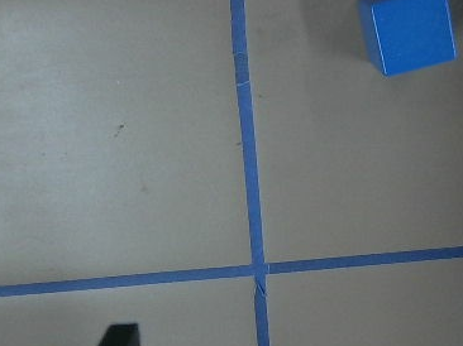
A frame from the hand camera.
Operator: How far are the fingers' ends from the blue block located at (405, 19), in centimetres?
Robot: about 25.8 centimetres
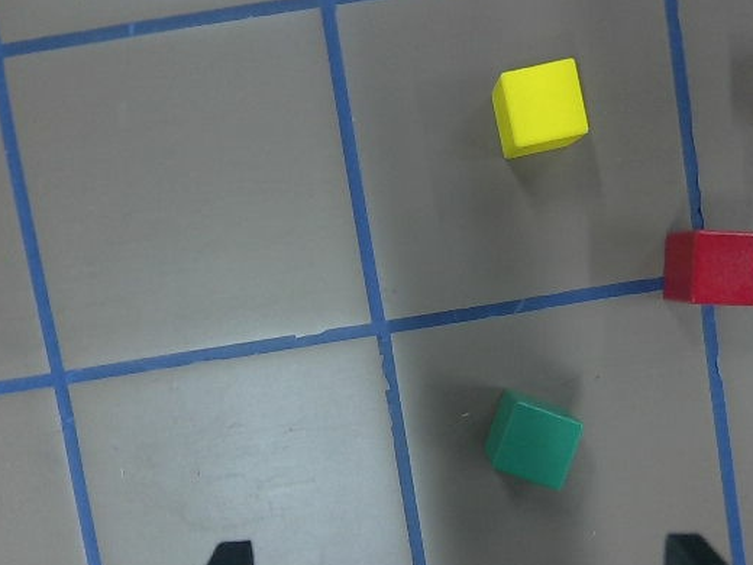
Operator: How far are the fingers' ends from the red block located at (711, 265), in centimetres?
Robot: about 35.7 centimetres
